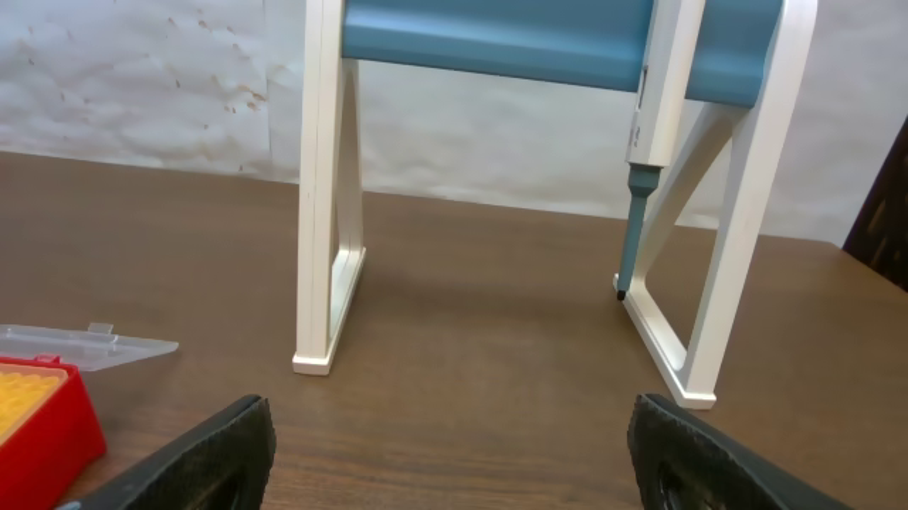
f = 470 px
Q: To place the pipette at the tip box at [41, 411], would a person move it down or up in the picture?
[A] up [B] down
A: [B] down
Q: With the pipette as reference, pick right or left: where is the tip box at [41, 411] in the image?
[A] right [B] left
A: [B] left
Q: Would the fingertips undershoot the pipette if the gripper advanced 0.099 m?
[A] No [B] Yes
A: [B] Yes
